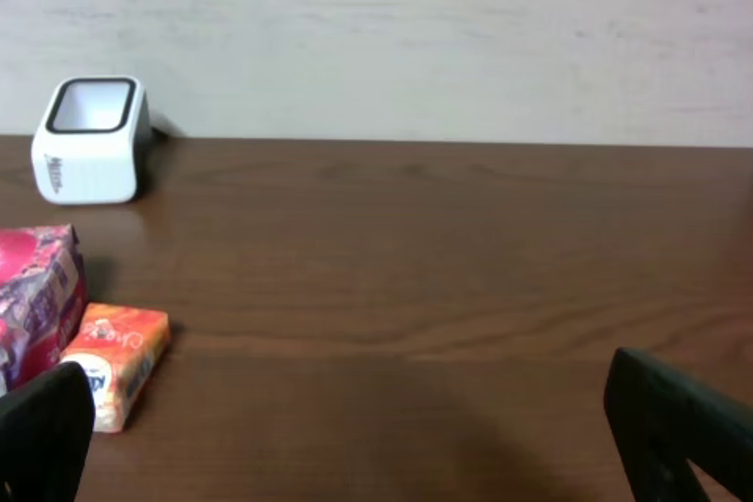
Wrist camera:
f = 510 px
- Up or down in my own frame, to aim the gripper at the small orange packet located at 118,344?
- Down.
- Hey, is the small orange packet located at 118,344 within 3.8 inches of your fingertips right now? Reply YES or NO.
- NO.
